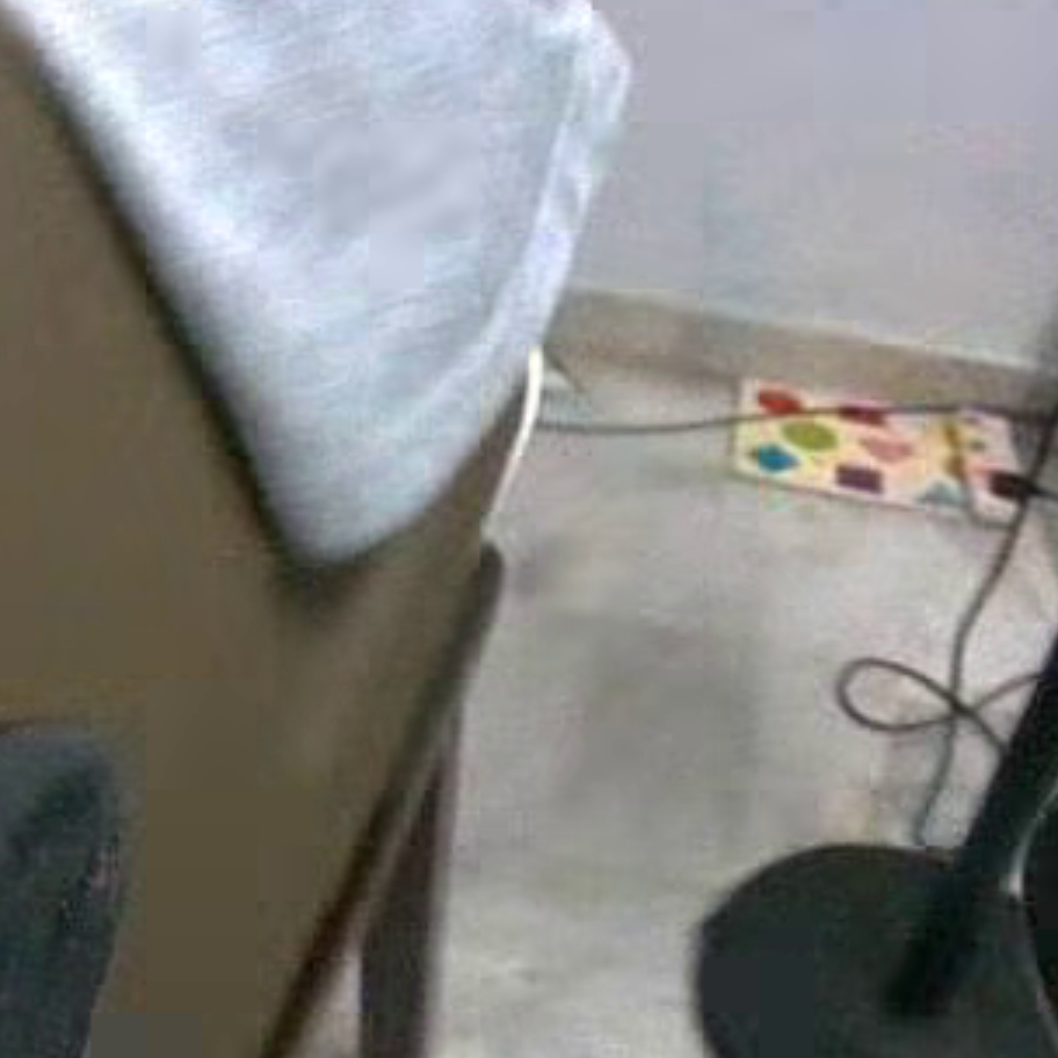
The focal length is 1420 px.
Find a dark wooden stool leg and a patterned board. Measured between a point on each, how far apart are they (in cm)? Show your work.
Dark wooden stool leg: at (405, 976), depth ≈ 77.1 cm
Patterned board: at (823, 440), depth ≈ 146.4 cm
Offset across the image ≈ 58.5 cm
Depth offset = 146.4 − 77.1 = 69.3 cm
Distance = √(offset across the image² + depth offset²) = √(58.5² + 69.3²) = 90.7 cm
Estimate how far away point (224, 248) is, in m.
0.236
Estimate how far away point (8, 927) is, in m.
0.077
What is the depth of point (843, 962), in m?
0.961
